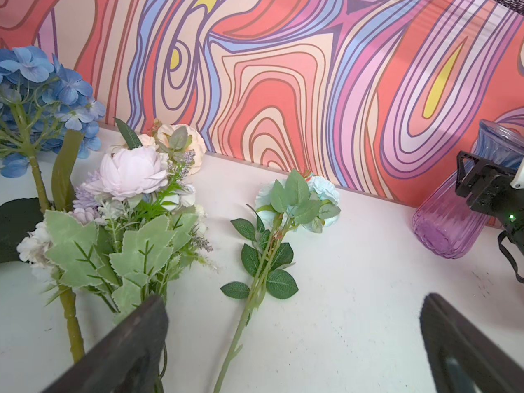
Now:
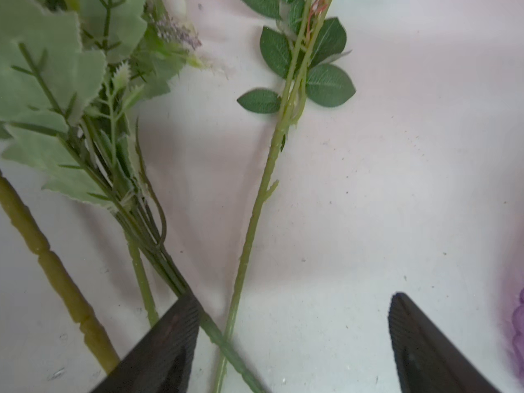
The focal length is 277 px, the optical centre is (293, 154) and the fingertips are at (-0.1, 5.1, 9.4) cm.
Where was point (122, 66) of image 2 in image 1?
[177, 256]
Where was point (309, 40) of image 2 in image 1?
[271, 254]
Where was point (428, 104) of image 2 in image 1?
[346, 304]
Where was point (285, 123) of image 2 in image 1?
[251, 306]
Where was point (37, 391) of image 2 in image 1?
out of view
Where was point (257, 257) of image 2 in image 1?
out of view
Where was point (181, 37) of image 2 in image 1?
[203, 245]
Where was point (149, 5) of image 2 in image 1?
[193, 228]
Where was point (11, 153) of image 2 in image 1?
[113, 294]
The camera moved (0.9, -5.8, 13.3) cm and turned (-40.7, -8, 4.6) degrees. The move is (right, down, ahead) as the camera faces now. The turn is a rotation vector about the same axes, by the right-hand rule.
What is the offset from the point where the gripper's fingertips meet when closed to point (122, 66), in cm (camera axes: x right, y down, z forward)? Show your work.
Same point in image 1: (177, 256)
Lens distortion: small
Corrected for the turn = (177, 256) rotated by (40.7, 8, -4.6) degrees = (222, 58)
Shift in x = 222 - 122 = 100 px
Pixels from centre = 222 - 293 = -71 px
Depth = (focal length × move right - pixels from centre × move ahead) / shift = (277 × 0.9 - (-71) × 13.3) / 100 = (249.3 - (-944.3)) / 100 = 1193.6 / 100 = 11.9 cm
Right of the camera ≈ -7.4 cm
Down from the camera ≈ -3.5 cm
From the fingertips = (right, down, depth) - fingertips = (-7.4, -3.5, 11.9) - (-0.1, 5.1, 9.4) = (-7.3, -8.6, 2.5) cm
If I closed now, would that point be between the fingertips? no
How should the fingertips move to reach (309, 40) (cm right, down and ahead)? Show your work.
Same point in image 1: (271, 254)
Lens distortion: small
Corrected for the turn = (271, 254) rotated by (40.7, 8, -4.6) degrees = (311, 48)
Shift in y = 48 - 40 = 8 px, too small to triangulate
Depth ≈ 20.9 cm
Right of the camera ≈ 1.2 cm
Down from the camera ≈ -8.0 cm
From the fingertips = (right, down, depth) - fingertips = (1.2, -8.0, 20.9) - (-0.1, 5.1, 9.4) = (1.3, -13.1, 11.5) cm
If I closed now, would that point be between the fingertips? no
